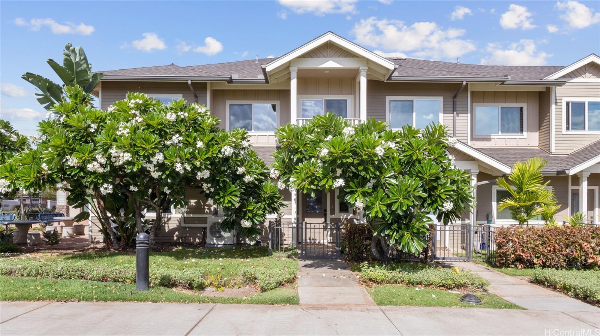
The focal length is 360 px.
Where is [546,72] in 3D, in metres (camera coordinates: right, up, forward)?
(10.56, 4.10, 15.28)

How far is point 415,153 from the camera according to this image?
8156mm

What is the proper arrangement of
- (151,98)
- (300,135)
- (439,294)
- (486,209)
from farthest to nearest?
(486,209)
(151,98)
(300,135)
(439,294)

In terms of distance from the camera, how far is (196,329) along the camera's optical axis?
5.08 metres

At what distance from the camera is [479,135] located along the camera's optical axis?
14.3 m

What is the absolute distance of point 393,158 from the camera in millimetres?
8234

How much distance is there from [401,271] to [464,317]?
241cm

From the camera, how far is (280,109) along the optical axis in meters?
14.2

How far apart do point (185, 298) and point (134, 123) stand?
5.05 metres

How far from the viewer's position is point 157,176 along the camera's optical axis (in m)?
9.34

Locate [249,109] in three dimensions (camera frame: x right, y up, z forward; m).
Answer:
(-2.02, 2.33, 14.27)

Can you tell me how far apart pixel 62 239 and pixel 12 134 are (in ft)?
18.1

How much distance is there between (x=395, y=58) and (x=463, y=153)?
7560 millimetres

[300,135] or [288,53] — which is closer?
[300,135]

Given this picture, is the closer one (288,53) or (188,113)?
(188,113)

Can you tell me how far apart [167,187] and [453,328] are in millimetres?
8009

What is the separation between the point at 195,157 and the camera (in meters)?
9.09

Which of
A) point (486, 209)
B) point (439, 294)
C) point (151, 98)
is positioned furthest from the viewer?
point (486, 209)

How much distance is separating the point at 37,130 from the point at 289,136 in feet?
23.0

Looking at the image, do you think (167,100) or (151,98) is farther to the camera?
(167,100)

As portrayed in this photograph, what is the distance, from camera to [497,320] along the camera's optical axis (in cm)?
564

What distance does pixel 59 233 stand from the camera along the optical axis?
1634cm

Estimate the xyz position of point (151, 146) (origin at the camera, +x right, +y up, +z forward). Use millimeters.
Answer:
(-3702, 542, 8867)
